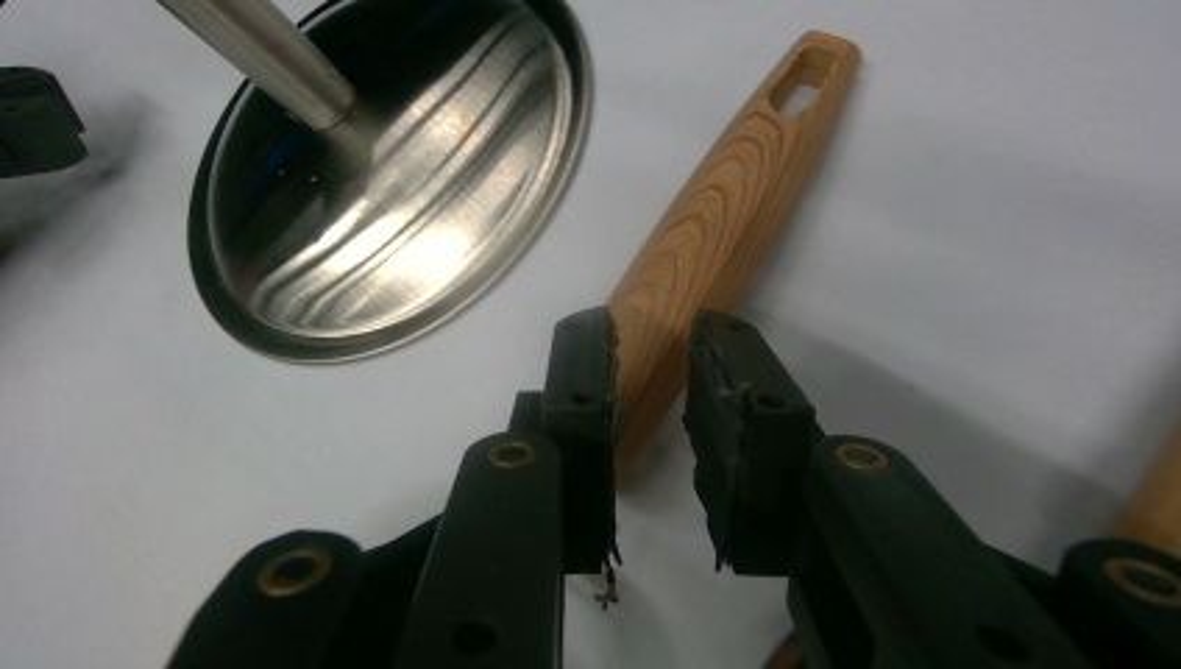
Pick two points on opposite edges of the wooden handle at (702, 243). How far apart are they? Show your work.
True size ≈ 2.3 cm
Edges: (661, 218), (753, 275)
Size in the image = sqrt((753 - 661)^2 + (275 - 218)^2) = 108 px
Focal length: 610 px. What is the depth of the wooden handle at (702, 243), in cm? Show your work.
Depth = focal length * true size / size in the image = 610 * 2.3 / 108 = 13.0 cm
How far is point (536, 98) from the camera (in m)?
0.174
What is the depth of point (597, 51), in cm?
17.7
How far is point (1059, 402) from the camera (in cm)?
11.2
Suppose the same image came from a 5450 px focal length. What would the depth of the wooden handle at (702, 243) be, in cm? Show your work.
Depth = focal length * true size / size in the image = 5450 * 2.3 / 108 = 116.1 cm
